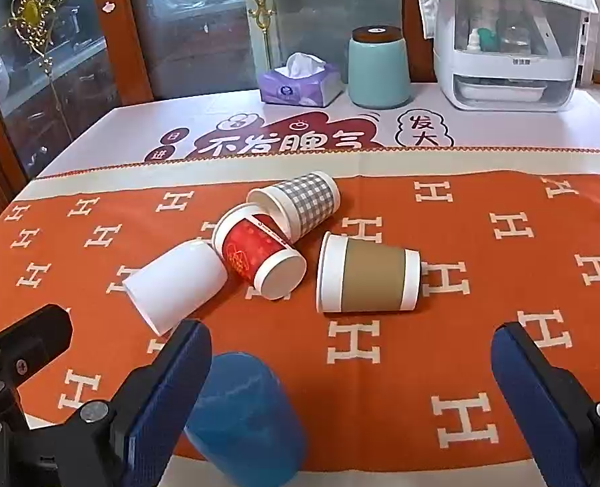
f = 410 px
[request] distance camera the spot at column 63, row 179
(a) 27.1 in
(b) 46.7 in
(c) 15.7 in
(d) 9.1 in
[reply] a
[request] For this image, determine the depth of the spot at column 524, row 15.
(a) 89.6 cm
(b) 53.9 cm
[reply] b
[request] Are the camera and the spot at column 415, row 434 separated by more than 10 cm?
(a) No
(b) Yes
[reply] b
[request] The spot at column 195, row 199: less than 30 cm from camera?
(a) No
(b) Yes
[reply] a
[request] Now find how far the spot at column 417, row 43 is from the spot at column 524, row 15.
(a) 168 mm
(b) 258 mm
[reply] b
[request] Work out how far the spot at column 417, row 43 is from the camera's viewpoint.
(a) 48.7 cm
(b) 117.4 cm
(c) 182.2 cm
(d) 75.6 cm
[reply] d
